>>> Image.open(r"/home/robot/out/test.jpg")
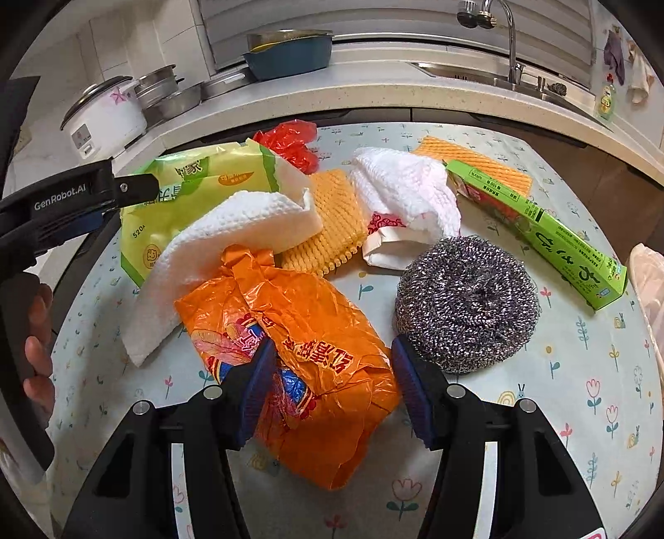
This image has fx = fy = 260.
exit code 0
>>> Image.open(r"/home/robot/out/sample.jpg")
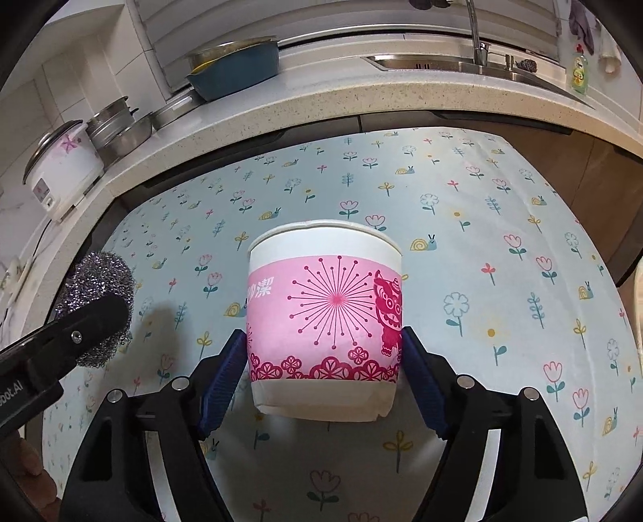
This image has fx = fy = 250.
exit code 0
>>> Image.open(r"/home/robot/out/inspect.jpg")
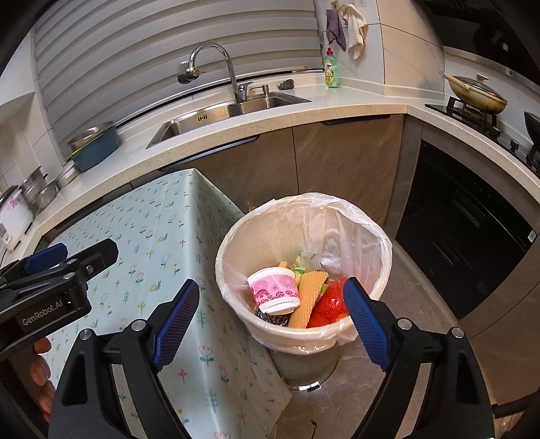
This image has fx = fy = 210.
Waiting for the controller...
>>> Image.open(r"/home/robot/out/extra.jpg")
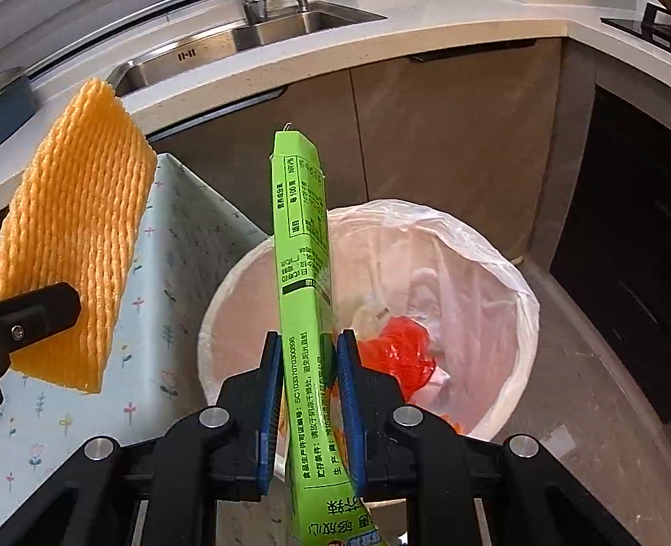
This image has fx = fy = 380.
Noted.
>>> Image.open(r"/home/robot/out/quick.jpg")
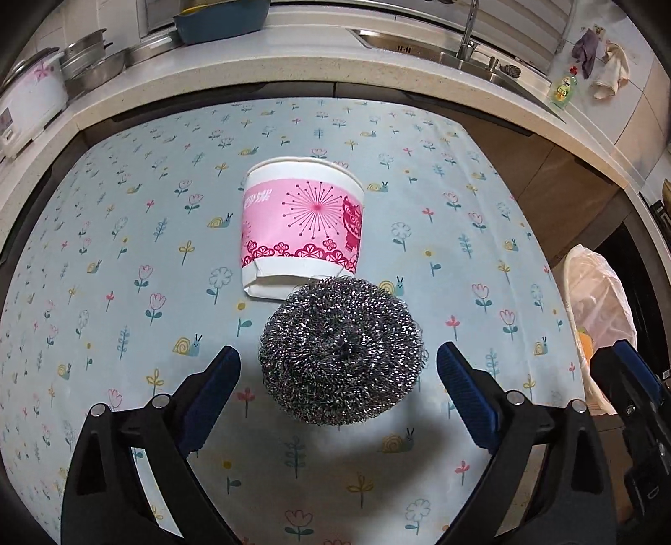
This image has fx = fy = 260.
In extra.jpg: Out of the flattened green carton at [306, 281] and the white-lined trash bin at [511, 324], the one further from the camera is the white-lined trash bin.
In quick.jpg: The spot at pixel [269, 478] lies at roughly 103 millimetres from the camera.
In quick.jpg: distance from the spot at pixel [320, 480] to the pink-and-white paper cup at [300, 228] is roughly 144 millimetres
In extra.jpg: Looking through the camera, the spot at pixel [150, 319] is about 272 millimetres away.
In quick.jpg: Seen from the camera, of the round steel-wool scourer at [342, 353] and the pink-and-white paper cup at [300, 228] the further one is the pink-and-white paper cup.
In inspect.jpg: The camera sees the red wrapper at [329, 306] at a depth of 321 millimetres.
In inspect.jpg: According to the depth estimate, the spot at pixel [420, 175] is 696 millimetres from the camera.
